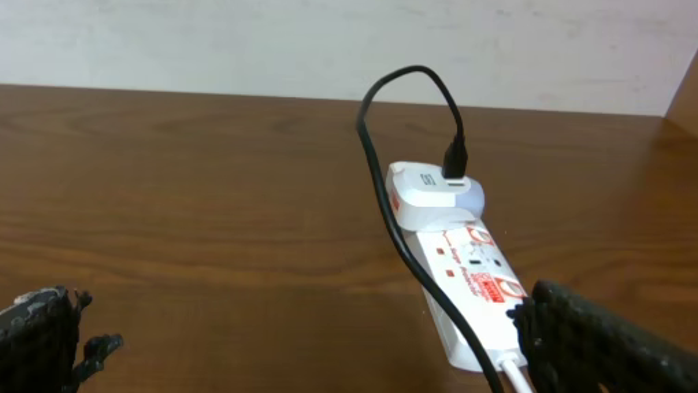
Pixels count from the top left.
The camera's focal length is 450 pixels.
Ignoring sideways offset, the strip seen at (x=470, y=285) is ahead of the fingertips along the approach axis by 0.165 m.
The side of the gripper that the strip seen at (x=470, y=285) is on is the right.
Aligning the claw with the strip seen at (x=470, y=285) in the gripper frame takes 0.118 m right and 0.124 m down.
